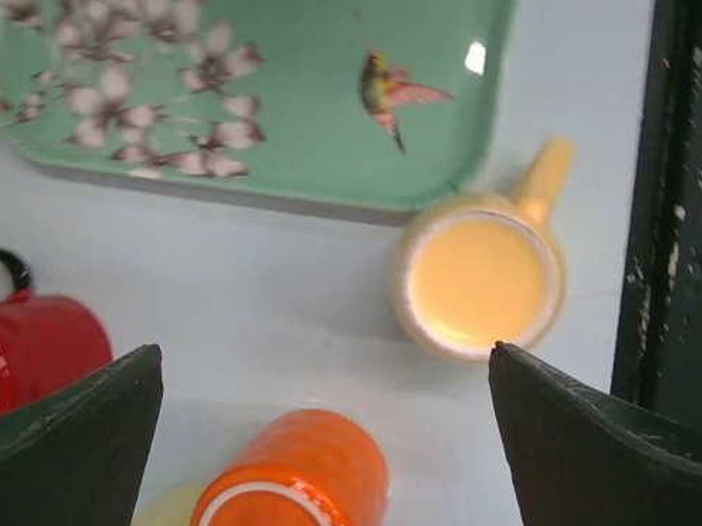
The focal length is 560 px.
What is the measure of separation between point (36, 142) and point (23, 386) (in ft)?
0.532

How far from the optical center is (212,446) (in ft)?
1.109

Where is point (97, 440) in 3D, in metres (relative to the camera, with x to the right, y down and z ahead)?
(-0.050, 0.035, 0.105)

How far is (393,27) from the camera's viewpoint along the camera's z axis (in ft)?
1.016

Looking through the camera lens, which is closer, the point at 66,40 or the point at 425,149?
the point at 425,149

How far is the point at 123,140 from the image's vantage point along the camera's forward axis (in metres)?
0.342

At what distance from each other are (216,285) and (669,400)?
0.839 ft

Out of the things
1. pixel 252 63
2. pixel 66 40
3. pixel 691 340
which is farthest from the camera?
pixel 66 40

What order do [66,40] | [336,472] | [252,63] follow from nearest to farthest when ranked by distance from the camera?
[336,472], [252,63], [66,40]

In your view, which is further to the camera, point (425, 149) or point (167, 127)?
point (167, 127)

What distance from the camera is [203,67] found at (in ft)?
1.087

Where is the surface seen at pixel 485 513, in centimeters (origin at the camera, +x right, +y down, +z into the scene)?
(7.5, 14.0, 30.6)

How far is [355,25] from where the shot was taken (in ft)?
1.030

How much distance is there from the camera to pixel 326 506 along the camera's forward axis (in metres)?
0.237

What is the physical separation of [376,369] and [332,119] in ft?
0.470

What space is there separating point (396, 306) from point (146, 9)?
251 millimetres

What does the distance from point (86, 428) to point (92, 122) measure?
29.5 cm

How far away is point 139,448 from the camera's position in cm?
12.8

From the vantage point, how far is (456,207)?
211 mm

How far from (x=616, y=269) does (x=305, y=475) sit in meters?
0.189

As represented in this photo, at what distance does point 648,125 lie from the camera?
11.46 inches

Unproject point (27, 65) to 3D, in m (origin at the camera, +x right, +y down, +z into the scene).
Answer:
(-0.207, -0.127, 0.355)

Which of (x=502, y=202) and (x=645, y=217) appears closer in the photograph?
(x=502, y=202)
